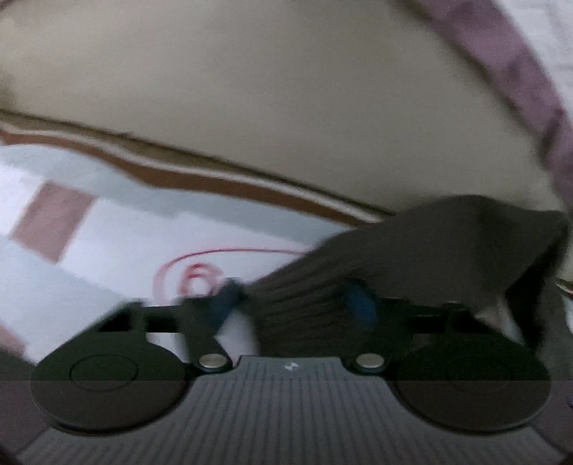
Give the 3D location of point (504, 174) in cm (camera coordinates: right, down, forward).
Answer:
(22.5, -6.2, 21.0)

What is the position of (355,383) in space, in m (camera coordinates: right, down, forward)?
(0.015, 0.035, 0.054)

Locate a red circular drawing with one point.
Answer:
[201, 275]

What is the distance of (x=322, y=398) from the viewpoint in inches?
1.99

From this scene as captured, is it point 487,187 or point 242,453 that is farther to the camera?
point 487,187

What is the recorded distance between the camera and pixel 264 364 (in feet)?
0.21

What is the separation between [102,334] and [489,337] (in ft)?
0.39

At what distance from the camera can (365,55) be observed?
0.16 meters

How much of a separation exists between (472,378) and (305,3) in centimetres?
21.0

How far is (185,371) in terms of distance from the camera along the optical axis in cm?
5.7

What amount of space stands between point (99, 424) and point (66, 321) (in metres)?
0.17

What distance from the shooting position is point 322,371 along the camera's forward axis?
0.198ft

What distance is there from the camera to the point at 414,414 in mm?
43

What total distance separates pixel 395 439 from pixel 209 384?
0.141 feet

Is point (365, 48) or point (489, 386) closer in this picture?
point (489, 386)

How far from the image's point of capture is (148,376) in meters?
0.05

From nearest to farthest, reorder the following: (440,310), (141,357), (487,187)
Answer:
(141,357)
(440,310)
(487,187)

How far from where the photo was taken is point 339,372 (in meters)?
0.06
